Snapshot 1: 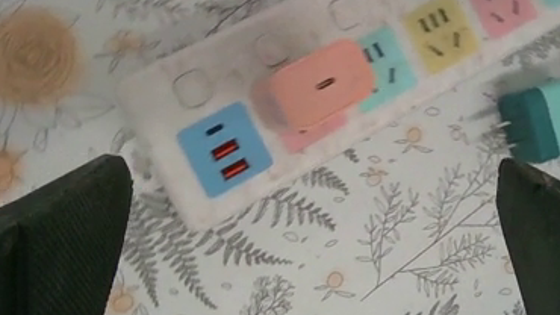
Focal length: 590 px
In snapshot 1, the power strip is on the right.
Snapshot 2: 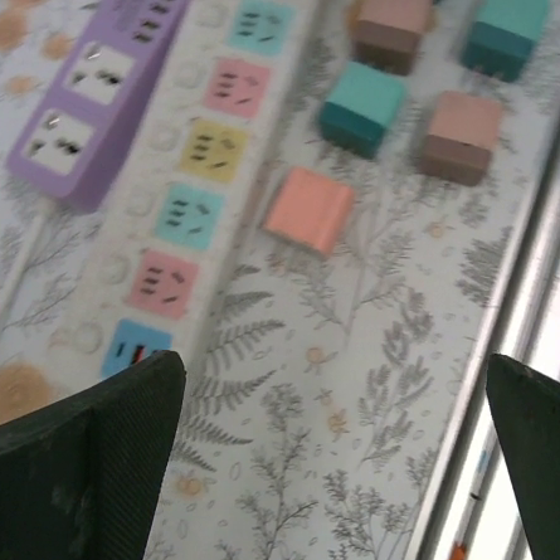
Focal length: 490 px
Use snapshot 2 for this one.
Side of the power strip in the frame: left.
